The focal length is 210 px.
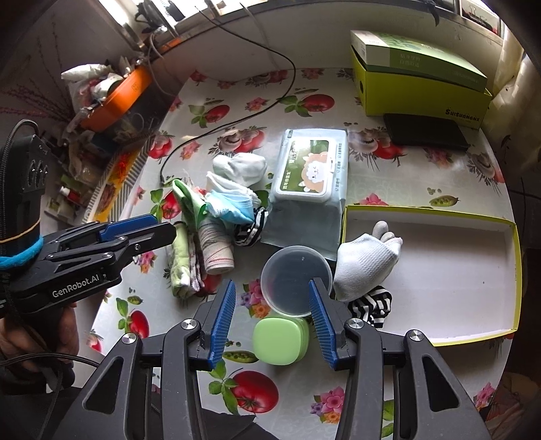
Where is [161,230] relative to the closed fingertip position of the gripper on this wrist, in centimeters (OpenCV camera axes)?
(-8.8, -3.6, 2.1)

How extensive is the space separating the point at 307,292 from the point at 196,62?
0.628 metres

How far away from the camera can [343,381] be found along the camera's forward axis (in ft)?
0.617

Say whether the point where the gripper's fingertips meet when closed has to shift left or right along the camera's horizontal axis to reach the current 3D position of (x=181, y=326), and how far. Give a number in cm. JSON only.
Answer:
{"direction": "left", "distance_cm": 3.9}

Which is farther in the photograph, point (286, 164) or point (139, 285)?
point (139, 285)

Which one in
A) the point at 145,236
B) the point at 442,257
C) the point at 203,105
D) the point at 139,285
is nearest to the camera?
the point at 145,236

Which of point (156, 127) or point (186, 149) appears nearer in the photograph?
point (186, 149)

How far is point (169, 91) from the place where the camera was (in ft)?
1.650

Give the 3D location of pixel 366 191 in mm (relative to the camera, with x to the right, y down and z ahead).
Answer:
(135, -54, 265)

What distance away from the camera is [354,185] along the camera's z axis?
0.896 feet

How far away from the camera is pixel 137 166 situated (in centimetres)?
47.0

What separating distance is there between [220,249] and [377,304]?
0.649 ft

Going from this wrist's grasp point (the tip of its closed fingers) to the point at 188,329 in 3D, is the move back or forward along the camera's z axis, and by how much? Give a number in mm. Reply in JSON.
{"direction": "back", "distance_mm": 55}

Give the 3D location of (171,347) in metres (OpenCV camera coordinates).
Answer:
(-0.037, 0.044, 0.062)

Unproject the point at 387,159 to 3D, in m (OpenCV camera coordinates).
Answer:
(0.180, -0.108, 0.271)

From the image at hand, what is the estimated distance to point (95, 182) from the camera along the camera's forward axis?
0.542 meters

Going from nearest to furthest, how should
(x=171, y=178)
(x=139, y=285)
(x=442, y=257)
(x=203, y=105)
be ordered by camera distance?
(x=442, y=257) < (x=139, y=285) < (x=171, y=178) < (x=203, y=105)

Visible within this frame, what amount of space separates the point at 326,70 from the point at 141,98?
545mm

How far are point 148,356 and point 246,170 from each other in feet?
0.847

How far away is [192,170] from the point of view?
0.392m

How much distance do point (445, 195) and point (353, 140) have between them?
17.4 cm

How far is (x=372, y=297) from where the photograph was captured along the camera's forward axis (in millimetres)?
202

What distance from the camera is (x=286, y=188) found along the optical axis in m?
0.225

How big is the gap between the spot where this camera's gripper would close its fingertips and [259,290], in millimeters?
143

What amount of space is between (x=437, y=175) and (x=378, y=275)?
0.683 ft

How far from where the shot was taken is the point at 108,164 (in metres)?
0.554
